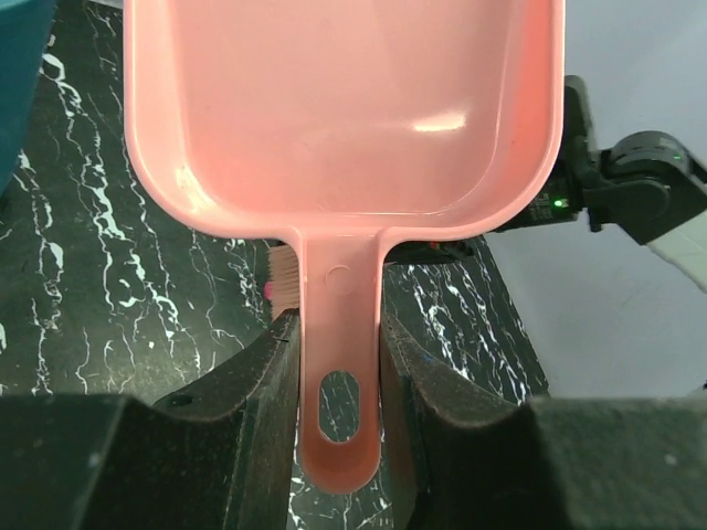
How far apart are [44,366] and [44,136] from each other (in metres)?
0.237

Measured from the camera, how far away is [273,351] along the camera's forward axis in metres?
0.102

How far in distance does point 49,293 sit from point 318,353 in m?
0.360

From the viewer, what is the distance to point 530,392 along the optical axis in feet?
2.603

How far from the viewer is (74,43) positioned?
0.501 metres

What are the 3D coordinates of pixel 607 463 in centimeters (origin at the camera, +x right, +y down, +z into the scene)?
(1.9, 1.4, 3.1)

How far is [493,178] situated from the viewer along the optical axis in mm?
151

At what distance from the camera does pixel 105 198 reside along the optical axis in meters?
0.453

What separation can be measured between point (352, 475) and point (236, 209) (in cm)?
9.8

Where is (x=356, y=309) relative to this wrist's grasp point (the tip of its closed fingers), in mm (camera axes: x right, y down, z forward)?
(5, -5, -12)

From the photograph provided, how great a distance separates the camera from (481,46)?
0.486 feet

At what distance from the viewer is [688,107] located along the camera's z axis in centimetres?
66.8

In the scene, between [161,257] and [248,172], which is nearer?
[248,172]

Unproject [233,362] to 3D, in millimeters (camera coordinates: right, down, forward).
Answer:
(-25, 21, 95)

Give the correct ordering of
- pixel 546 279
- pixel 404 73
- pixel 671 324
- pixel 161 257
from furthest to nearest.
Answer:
pixel 546 279
pixel 671 324
pixel 161 257
pixel 404 73

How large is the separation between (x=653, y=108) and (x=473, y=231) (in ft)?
2.543

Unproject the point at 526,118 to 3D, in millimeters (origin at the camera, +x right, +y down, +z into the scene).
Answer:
(61, -50, 144)

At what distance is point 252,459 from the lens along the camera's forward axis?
6.2 cm

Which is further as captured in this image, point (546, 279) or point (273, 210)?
point (546, 279)

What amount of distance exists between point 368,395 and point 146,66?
0.429 ft

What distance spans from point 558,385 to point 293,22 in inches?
35.12

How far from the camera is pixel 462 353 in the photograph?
2.344ft

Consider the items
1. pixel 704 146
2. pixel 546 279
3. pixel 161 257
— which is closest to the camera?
pixel 161 257

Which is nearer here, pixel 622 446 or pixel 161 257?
pixel 622 446

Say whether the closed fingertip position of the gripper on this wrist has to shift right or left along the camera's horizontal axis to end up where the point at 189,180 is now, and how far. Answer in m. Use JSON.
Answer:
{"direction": "left", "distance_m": 0.054}

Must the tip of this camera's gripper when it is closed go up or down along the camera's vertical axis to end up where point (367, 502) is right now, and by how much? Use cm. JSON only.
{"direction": "down", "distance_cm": 25.7}

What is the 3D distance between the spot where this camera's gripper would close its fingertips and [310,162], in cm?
6.0
